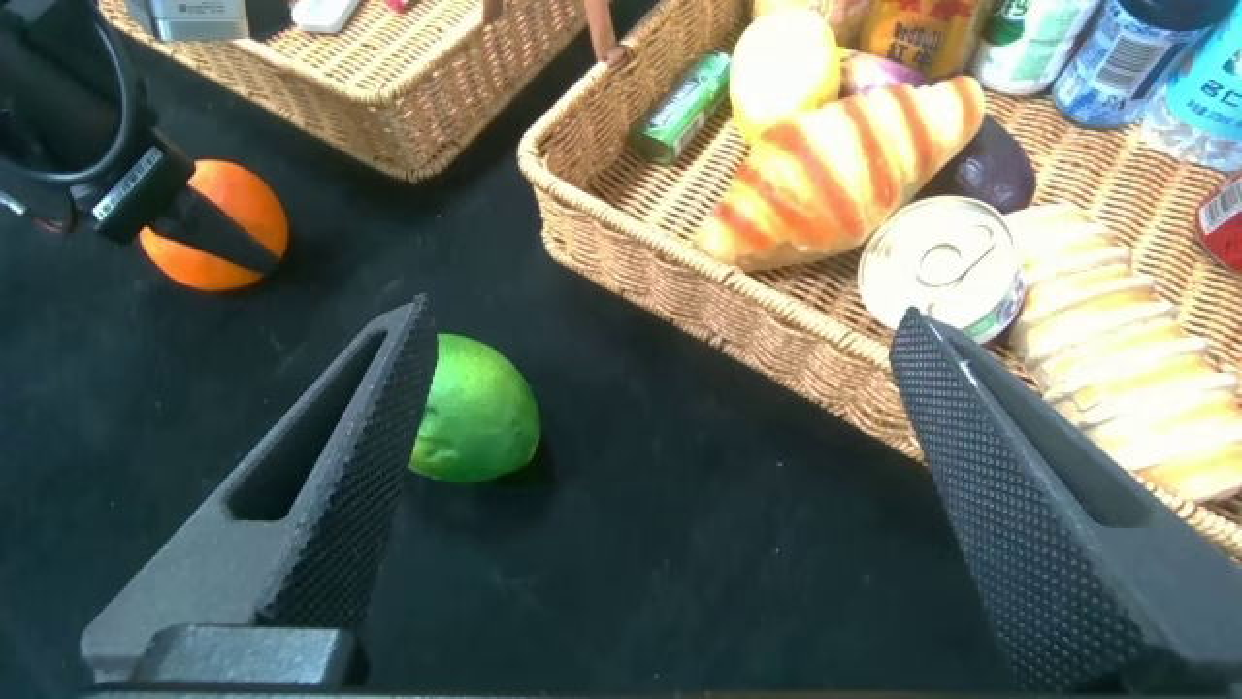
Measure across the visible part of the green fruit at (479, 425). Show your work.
True span ≈ 5.7 cm
Opposite edges: (467, 479), (496, 352)
Span in pixels = √((496 - 467)² + (479 - 352)²) = 130 px
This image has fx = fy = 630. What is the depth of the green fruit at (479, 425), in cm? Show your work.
Distance from the camera = focal length × true span / span in pixels = 630 × 5.7 / 130 = 27.6 cm
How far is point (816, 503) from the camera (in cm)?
29.2
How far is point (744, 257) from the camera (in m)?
0.318
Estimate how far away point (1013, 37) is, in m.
0.350
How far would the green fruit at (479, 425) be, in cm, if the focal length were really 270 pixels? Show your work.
Distance from the camera = focal length × true span / span in pixels = 270 × 5.7 / 130 = 11.8 cm
